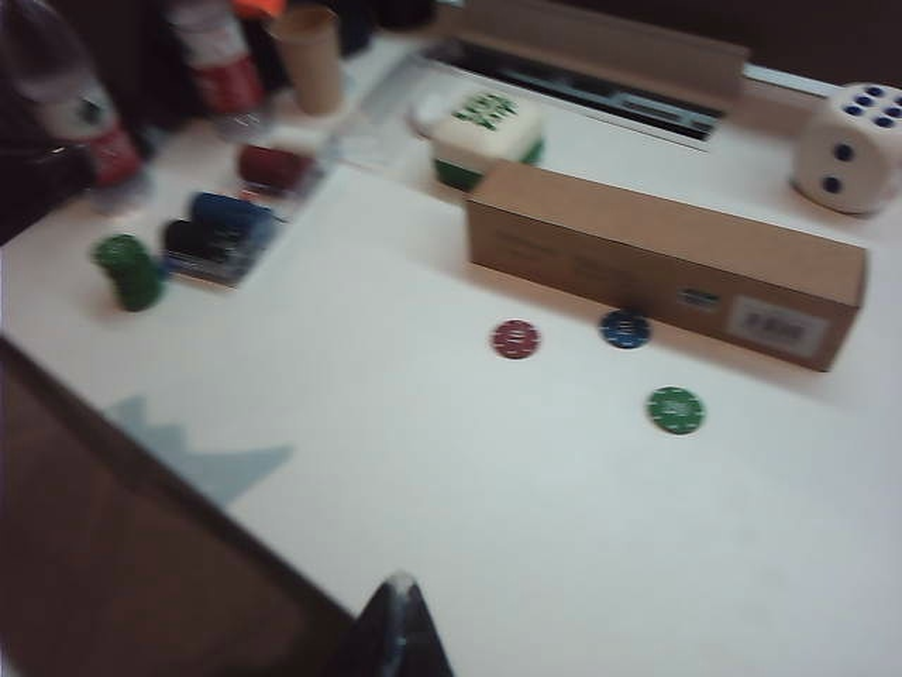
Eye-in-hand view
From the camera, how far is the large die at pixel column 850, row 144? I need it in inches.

21.0

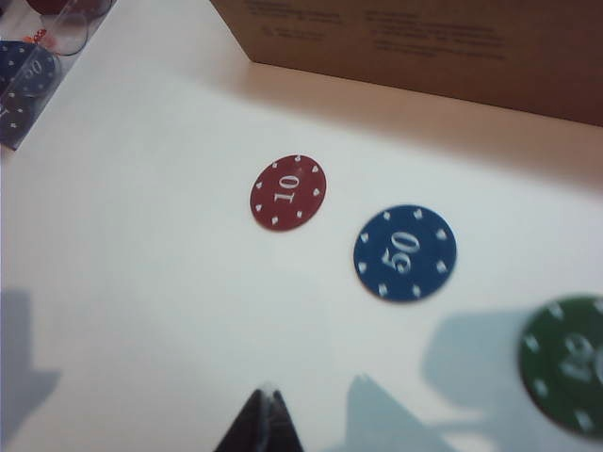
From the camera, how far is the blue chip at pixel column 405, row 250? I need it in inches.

6.4

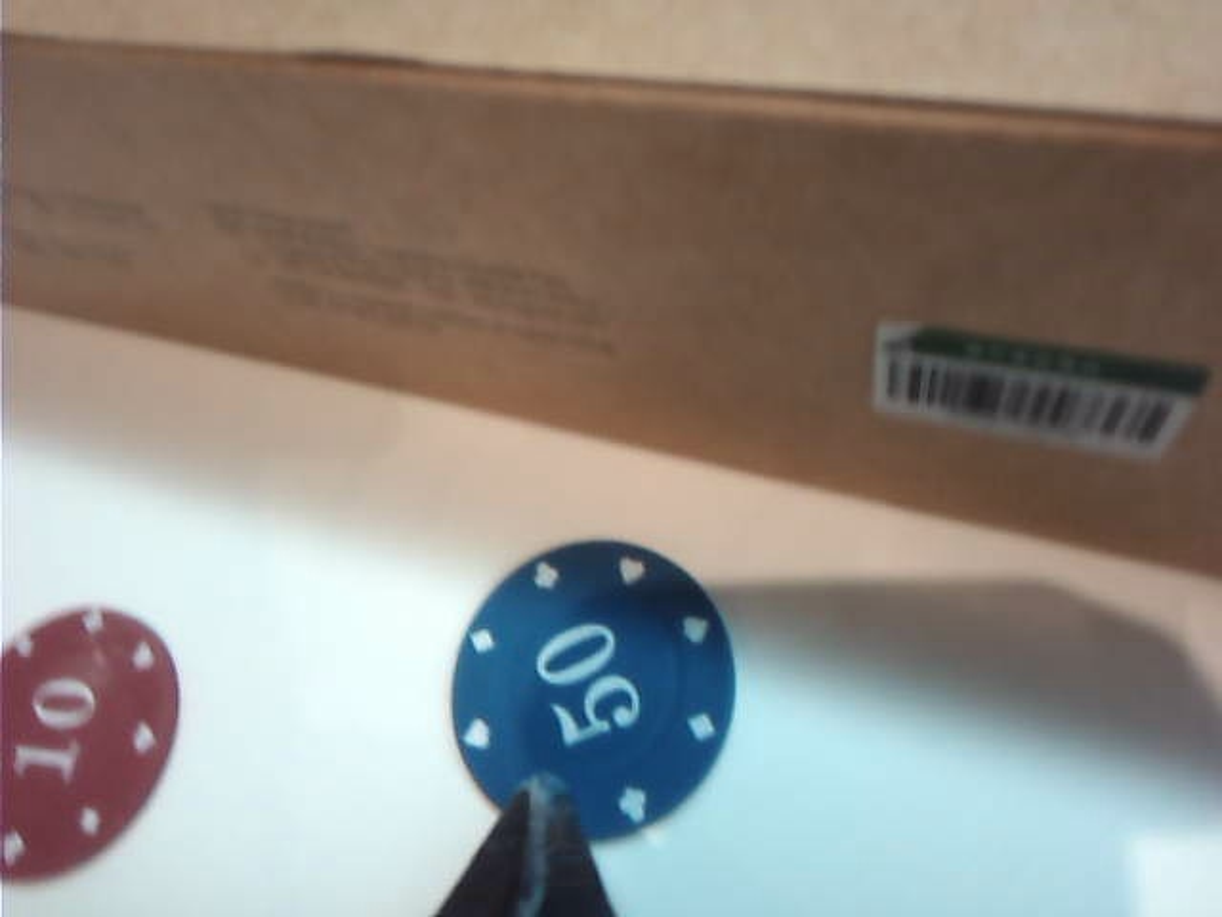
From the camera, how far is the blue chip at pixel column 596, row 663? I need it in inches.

4.6

